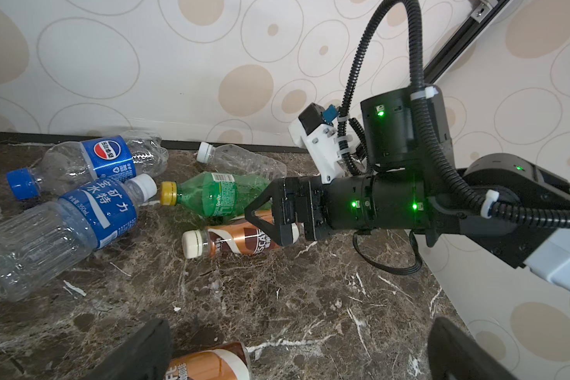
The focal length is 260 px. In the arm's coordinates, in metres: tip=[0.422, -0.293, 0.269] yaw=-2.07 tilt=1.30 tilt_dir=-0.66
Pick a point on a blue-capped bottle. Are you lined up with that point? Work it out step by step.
Blue-capped bottle: at (120, 157)
Going straight down, the gripper lands: below the image
Gap right in the image ≈ -0.137 m
Gap up in the image ≈ 0.226 m
Image right, in the arm's axes = (cos(yaw), sin(yaw)) = (cos(-2.07), sin(-2.07)) = (-0.479, -0.878)
Image up, in the arm's axes = (-sin(yaw), cos(yaw)) = (0.878, -0.479)
Move = gap right × image right + gap up × image up = -0.137 × (-0.479, -0.878) + 0.226 × (0.878, -0.479) = (0.264, 0.012) m
New position = tip + move = (0.422, -0.293) + (0.264, 0.012) = (0.686, -0.281) m
Length of the move = √(0.264² + 0.012²) = 0.264 m
Lined up (within 0.02 m)? 0.264 ≥ 0.02, so no
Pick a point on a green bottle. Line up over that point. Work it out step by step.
Green bottle: at (213, 194)
Going straight down, the gripper lands: below the image
Gap right in the image ≈ -0.019 m
Gap up in the image ≈ 0.220 m
Image right, in the arm's axes = (cos(yaw), sin(yaw)) = (cos(-2.07), sin(-2.07)) = (-0.479, -0.878)
Image up, in the arm's axes = (-sin(yaw), cos(yaw)) = (0.878, -0.479)
Move = gap right × image right + gap up × image up = -0.019 × (-0.479, -0.878) + 0.220 × (0.878, -0.479) = (0.202, -0.089) m
New position = tip + move = (0.422, -0.293) + (0.202, -0.089) = (0.624, -0.382) m
Length of the move = √(0.202² + (-0.089)²) = 0.221 m
Lined up before moving (within 0.02 m)? 0.221 ≥ 0.02, so no
